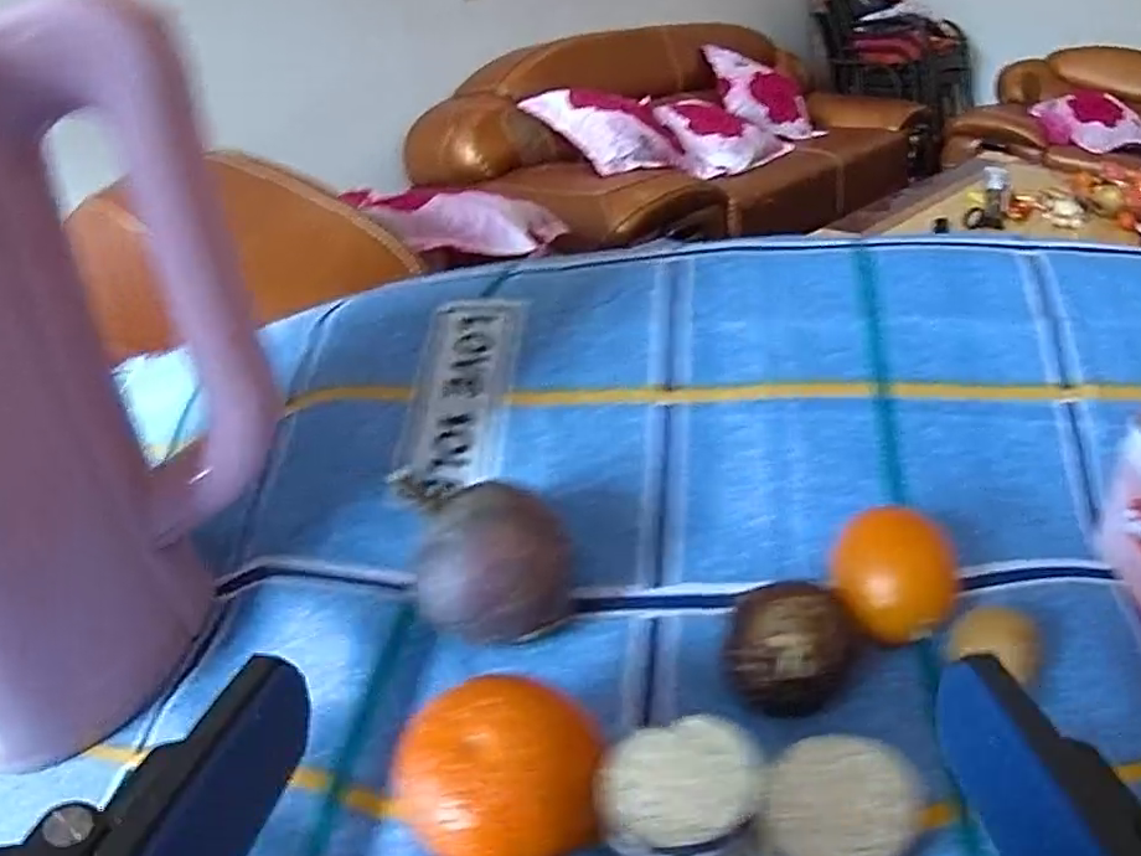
> Identify the one closer to the camera: the dark round fruit @ (x=789, y=645) or the blue cloth @ (x=768, y=390).
Pretty sure it's the dark round fruit.
> Quick one: is the dark round fruit @ (x=789, y=645) under 70 millimeters wide?
Yes
> How wide is the purple passion fruit @ (x=495, y=579) from the gripper's point of view?
43 millimeters
